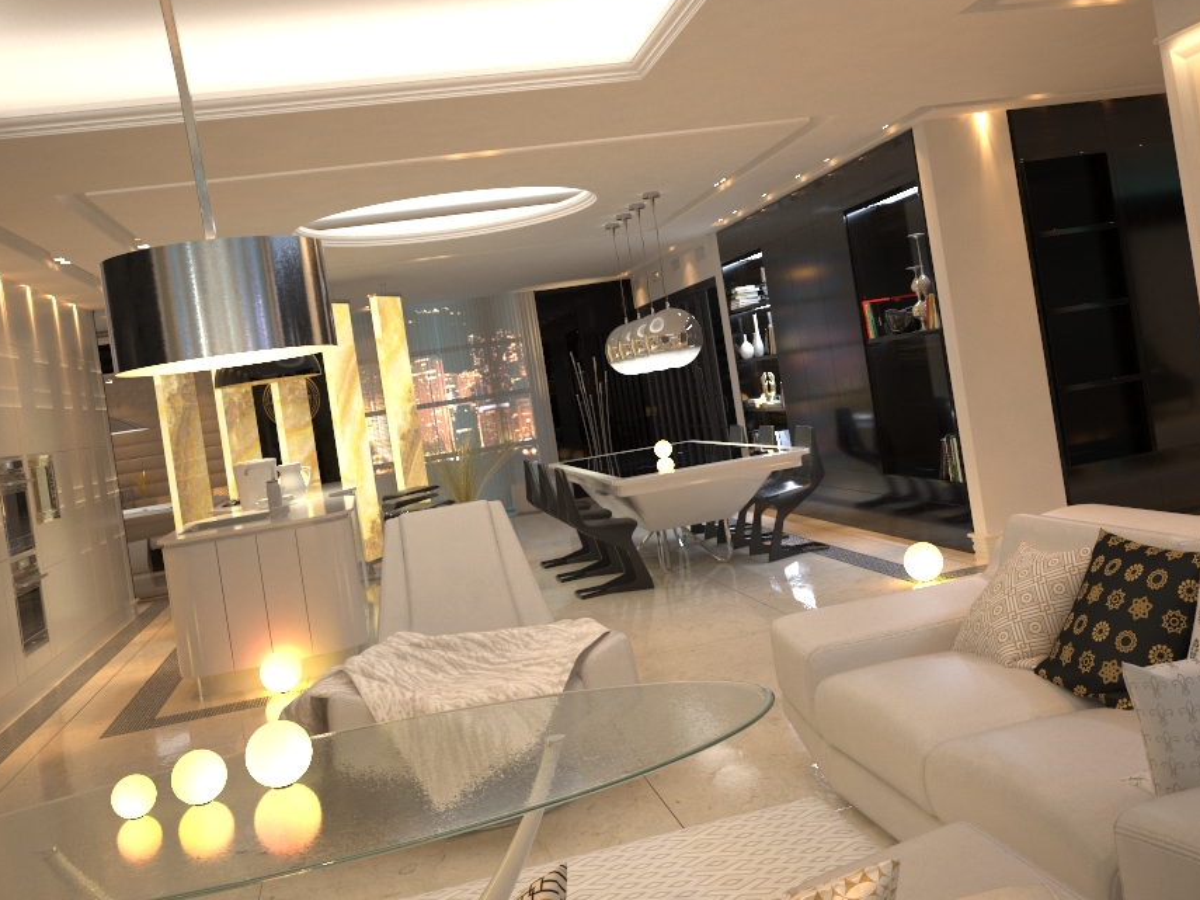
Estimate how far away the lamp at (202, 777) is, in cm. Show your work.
Edges: (170, 777), (226, 777)
Physical span: about 12.5 cm
Apparent span = 226 - 170 = 56 px
Focal length: about 1240 px
Distance from the camera = focal length * physical span / apparent span = 1240 * 12.5 / 56 = 276.8 cm
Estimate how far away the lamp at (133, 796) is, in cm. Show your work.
Edges: (110, 796), (156, 796)
Physical span: about 10.2 cm
Apparent span = 156 - 110 = 46 px
Distance from the camera = focal length * physical span / apparent span = 1240 * 10.2 / 46 = 275.0 cm
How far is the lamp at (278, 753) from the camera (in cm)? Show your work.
Edges: (277, 720), (277, 788)
Physical span: about 15.3 cm
Apparent span = 788 - 720 = 68 px
Distance from the camera = focal length * physical span / apparent span = 1240 * 15.3 / 68 = 279.0 cm
